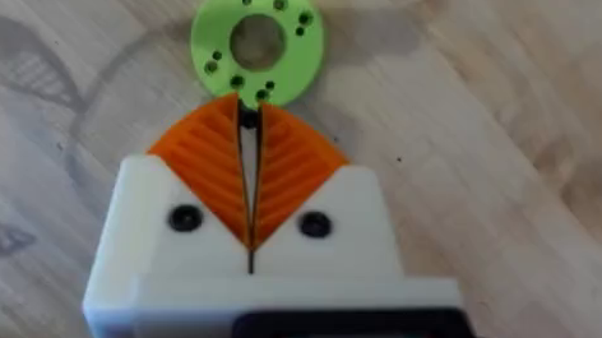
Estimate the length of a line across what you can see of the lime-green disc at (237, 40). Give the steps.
Physical size ~ 8.7 cm
Endpoints: (191, 40), (323, 40)
Size in the image = 323 - 191 = 132 px
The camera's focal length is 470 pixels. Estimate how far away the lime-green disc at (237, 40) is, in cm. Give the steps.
Depth = focal length * physical size / size in the image = 470 * 8.7 / 132 = 31.0 cm
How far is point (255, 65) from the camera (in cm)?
32.7
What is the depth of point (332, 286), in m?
0.109
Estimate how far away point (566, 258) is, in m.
0.369
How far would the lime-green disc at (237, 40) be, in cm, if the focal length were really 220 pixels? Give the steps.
Depth = focal length * physical size / size in the image = 220 * 8.7 / 132 = 14.5 cm
